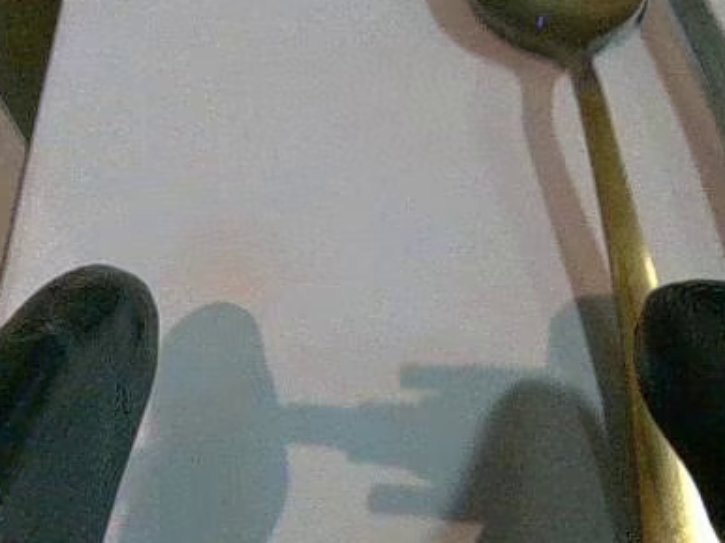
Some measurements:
If I'm looking through this camera, how far away is the point at (483, 121)?
=> about 0.137 m
What's nearer the camera in this picture, the point at (442, 211) or the point at (109, 502)?
=> the point at (109, 502)
Estimate depth: the point at (228, 440).
=> about 0.113 m
Which would the camera see as farther away: the point at (94, 130) or the point at (573, 327)?
=> the point at (94, 130)
